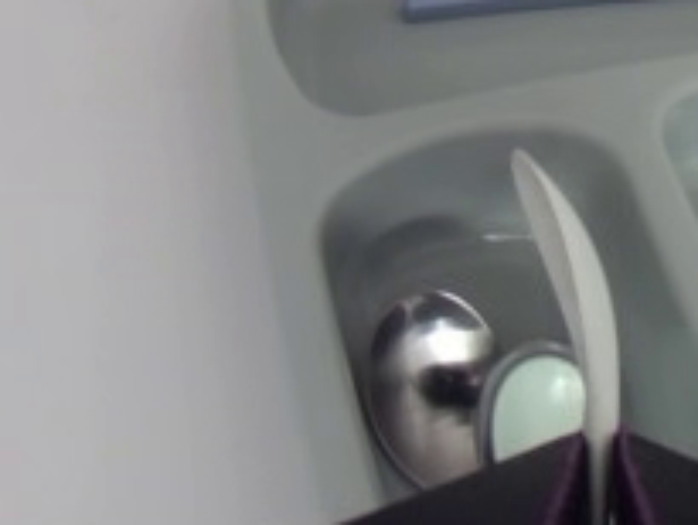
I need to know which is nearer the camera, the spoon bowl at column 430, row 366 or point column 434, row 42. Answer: spoon bowl at column 430, row 366
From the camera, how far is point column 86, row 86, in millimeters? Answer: 193
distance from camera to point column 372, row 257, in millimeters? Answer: 156
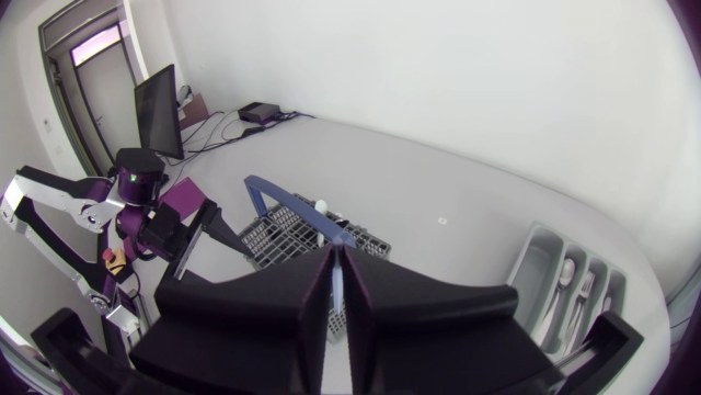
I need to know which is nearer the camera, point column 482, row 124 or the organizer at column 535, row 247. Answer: organizer at column 535, row 247
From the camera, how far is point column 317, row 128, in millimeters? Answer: 954
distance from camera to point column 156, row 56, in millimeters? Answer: 1798
